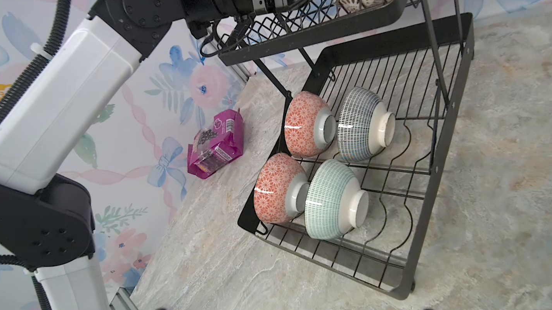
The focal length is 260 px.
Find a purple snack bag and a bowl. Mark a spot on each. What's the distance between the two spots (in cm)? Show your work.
Purple snack bag: at (216, 148), depth ≈ 65.7 cm
Bowl: at (337, 201), depth ≈ 33.8 cm
Difference across the image ≈ 27.2 cm
Depth difference = 65.7 - 33.8 = 31.9 cm
Straight-line distance = sqrt(difference across the image^2 + depth difference^2) = sqrt(27.2^2 + 31.9^2) = 41.9 cm
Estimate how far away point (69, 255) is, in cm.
29.6
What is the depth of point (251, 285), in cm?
47.3
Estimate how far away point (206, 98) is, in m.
0.852
